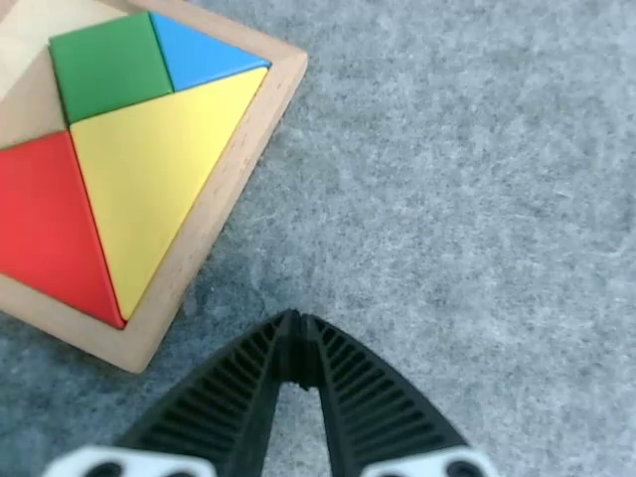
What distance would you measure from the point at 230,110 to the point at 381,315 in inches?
3.31

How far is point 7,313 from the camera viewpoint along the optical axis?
138 mm

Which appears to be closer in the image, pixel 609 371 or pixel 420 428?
pixel 420 428

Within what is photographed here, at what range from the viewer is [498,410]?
13.8 centimetres

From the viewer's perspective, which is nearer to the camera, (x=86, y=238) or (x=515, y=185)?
(x=86, y=238)

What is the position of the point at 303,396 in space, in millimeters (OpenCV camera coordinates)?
(-8, 48, 137)

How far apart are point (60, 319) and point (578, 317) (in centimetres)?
16.1

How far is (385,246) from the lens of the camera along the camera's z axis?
15.0 centimetres

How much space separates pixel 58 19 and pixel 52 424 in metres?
0.140

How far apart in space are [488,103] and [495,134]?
12 mm

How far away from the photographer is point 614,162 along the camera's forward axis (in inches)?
6.33

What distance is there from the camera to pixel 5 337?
0.450 ft

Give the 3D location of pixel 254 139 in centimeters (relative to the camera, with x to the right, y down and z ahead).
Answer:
(-2.5, -3.3, 14.9)

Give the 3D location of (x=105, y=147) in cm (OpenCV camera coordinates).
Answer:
(-7.2, -2.9, 14.4)

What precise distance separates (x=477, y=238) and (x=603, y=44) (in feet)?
0.317

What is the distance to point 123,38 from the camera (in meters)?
0.154

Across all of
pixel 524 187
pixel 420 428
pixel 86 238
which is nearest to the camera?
pixel 420 428

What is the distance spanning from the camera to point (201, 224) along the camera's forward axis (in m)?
0.141

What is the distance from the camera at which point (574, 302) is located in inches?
5.80

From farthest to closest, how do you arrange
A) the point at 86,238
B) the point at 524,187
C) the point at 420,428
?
the point at 524,187
the point at 86,238
the point at 420,428

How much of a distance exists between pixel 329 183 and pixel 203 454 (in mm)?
97

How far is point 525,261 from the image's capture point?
15.0 centimetres

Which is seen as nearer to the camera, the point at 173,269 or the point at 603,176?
the point at 173,269
